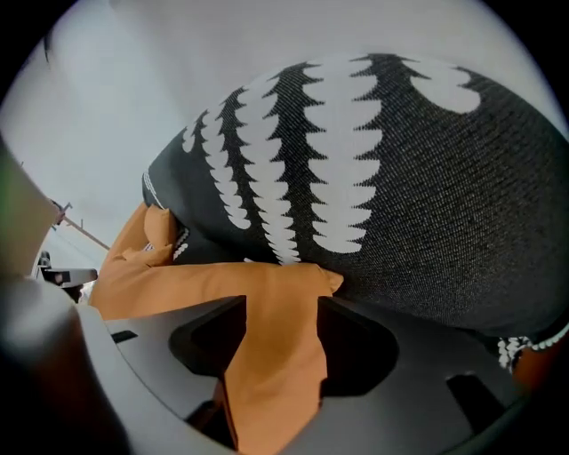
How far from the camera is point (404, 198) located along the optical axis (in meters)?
0.07

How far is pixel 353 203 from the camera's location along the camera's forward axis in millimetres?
93

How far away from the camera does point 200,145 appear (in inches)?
5.39

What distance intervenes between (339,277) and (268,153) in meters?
0.16

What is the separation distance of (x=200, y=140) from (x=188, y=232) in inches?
18.75

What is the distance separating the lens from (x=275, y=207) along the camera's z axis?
138mm

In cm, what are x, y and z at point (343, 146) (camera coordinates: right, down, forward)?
(3.8, -5.3, 7.2)

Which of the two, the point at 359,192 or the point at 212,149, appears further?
the point at 212,149

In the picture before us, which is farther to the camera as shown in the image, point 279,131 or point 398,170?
point 279,131

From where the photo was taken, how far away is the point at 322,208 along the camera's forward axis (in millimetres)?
111

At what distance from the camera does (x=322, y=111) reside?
0.215ft

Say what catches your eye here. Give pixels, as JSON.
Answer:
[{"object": "backrest", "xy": [417, 203]}]

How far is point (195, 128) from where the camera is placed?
0.13 metres

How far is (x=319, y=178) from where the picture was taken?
9.5 cm

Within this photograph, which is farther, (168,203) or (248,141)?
(168,203)

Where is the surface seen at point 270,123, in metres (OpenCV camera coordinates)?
(-0.009, -0.080, 0.086)
